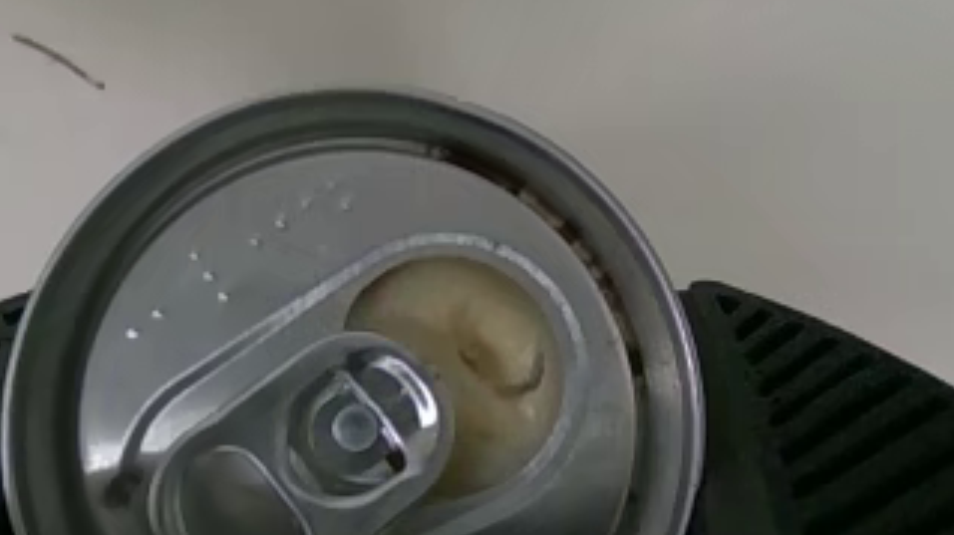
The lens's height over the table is 0.255 m.
